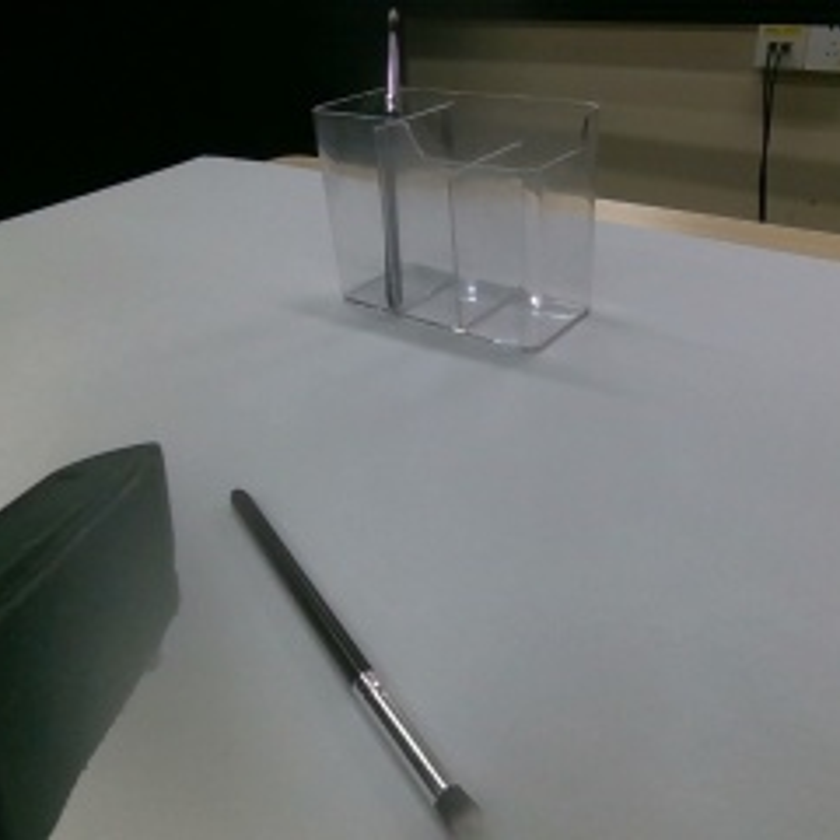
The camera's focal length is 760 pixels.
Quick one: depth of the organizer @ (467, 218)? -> roughly 33.6 cm
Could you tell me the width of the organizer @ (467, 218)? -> roughly 13.6 cm
